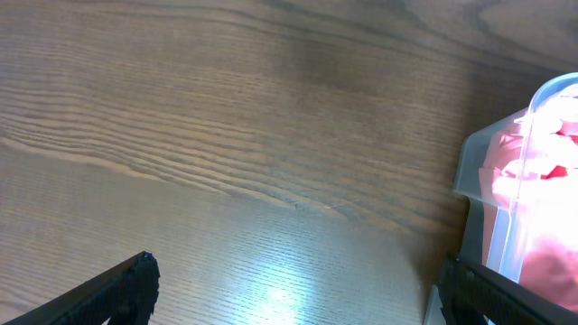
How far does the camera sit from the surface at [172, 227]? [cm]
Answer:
34.8 cm
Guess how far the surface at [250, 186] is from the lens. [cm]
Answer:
34.0 cm
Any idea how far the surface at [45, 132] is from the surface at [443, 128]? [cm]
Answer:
48.3 cm
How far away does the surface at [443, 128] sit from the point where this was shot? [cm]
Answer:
32.1 cm
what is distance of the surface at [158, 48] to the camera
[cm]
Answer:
35.8 cm
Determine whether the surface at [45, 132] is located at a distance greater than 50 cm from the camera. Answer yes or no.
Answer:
no
